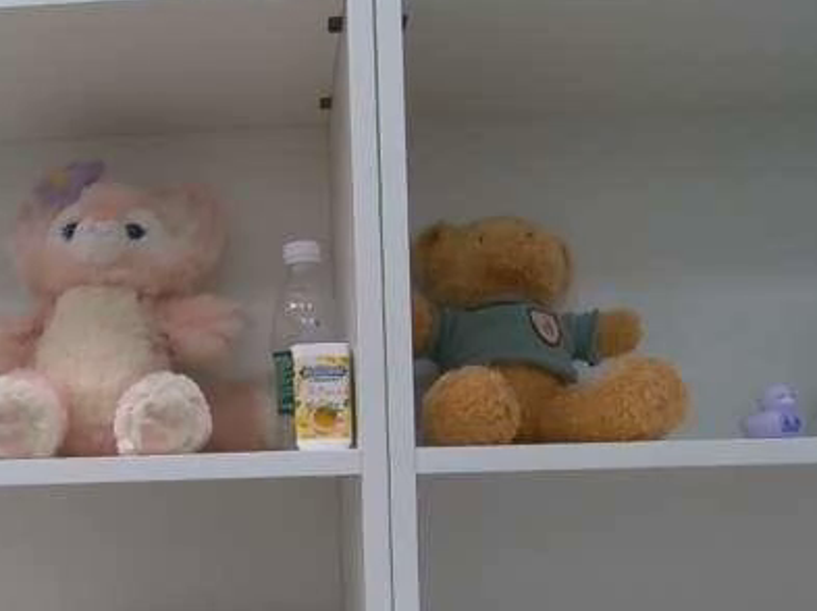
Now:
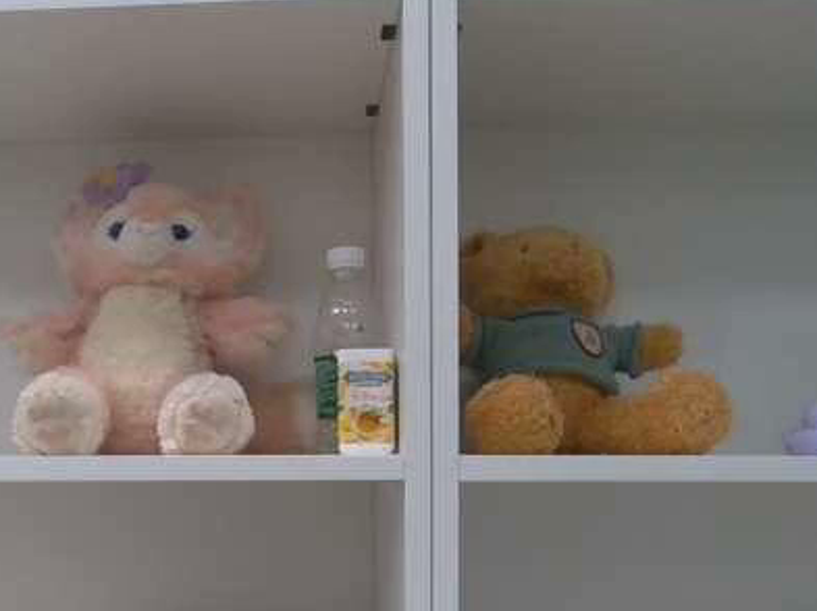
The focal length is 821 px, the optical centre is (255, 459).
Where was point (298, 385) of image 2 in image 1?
[257, 381]
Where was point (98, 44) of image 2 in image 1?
[44, 42]
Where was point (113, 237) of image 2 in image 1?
[67, 238]
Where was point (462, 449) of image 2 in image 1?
[419, 442]
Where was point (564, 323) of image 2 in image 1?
[521, 312]
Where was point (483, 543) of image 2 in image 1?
[449, 534]
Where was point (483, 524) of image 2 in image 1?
[449, 516]
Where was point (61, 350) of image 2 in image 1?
[17, 353]
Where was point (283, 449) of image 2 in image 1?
[243, 447]
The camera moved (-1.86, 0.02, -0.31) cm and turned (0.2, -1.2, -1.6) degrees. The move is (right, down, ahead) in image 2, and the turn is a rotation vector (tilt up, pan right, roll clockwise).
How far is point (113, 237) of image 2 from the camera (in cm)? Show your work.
Match in image 1: (67, 238)
Lens distortion: small
With the camera's turn undone = (67, 238) rotated by (-0.2, 1.2, 1.6) degrees = (91, 237)
Disparity in x = 91 - 113 = -22 px
Pixels from centre = 91 - 255 = -164 px
Depth = (focal length · move right - pixels from centre · move ahead) / disparity = (821 · (-1.86) - (-164) · (-0.31)) / (-22) = (-1527.06 - 50.84) / (-22) = -1577.9 / (-22) = 71.7 cm
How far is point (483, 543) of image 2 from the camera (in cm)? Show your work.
Match in image 1: (449, 534)
Lens distortion: small
With the camera's turn undone = (449, 534) rotated by (-0.2, 1.2, 1.6) degrees = (465, 543)
Disparity in x = 465 - 483 = -18 px
Pixels from centre = 465 - 255 = 210 px
Depth = (focal length · move right - pixels from centre · move ahead) / disparity = (821 · (-1.86) - 210 · (-0.31)) / (-18) = (-1527.06 - (-65.1)) / (-18) = -1461.96 / (-18) = 81.2 cm
